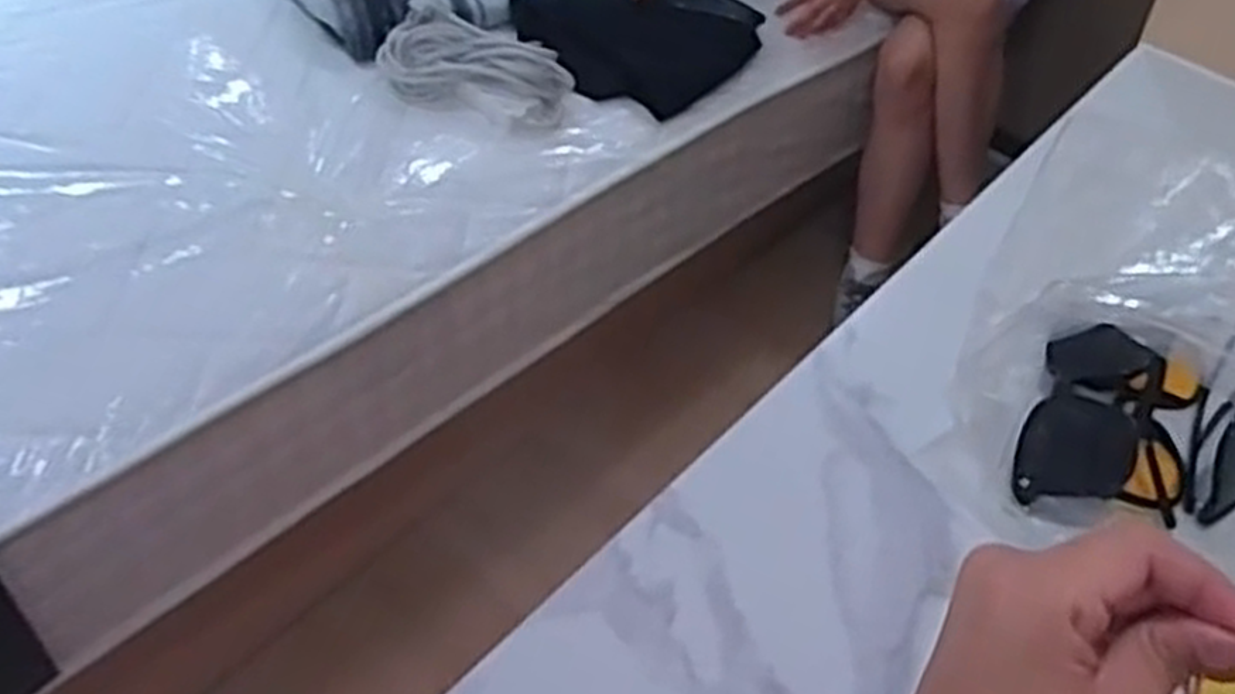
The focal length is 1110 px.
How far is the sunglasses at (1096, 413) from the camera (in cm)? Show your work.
Edges: (1110, 324), (1075, 504)
Actual size ≈ 9.3 cm
Size in the image = √((1110 - 1075)² + (504 - 324)²) = 183 px
Depth = focal length × actual size / size in the image = 1110 × 9.3 / 183 = 56.4 cm
